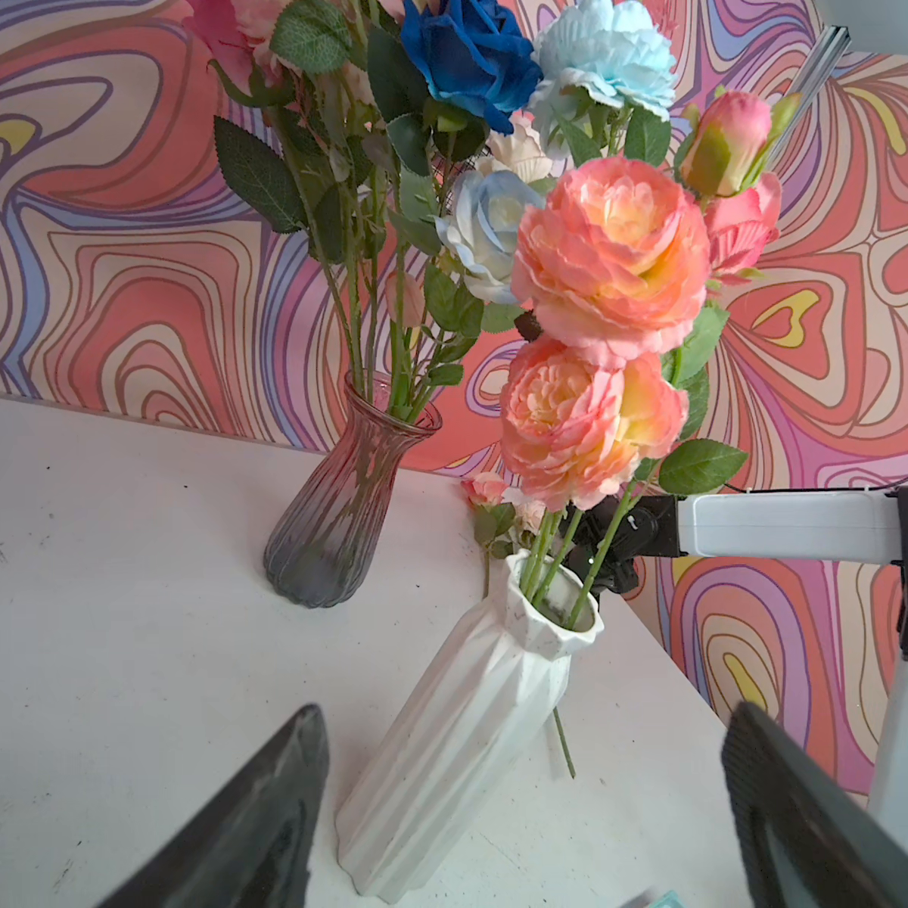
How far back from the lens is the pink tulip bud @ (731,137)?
The camera is 16.7 cm from the pink tulip bud @ (731,137).

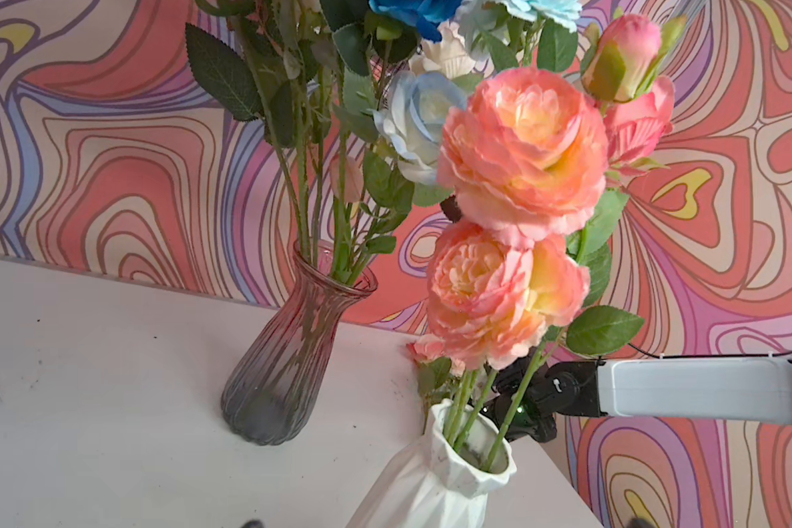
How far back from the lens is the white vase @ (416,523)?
The camera is 29.5 cm from the white vase @ (416,523).

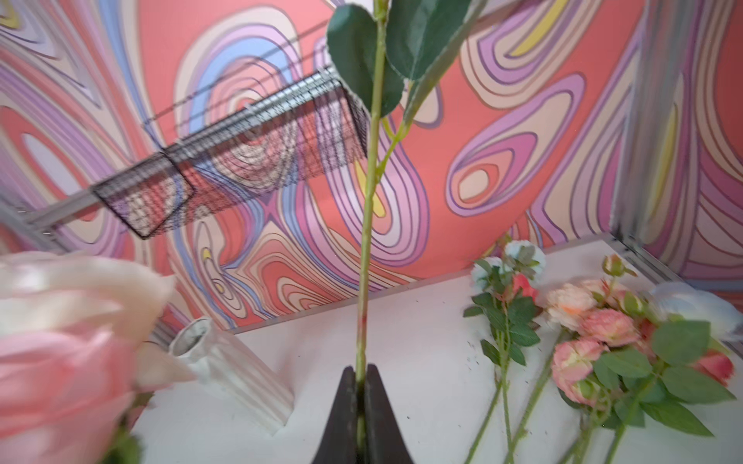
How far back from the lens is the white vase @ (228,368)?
The camera is 39.6 cm from the white vase @ (228,368).

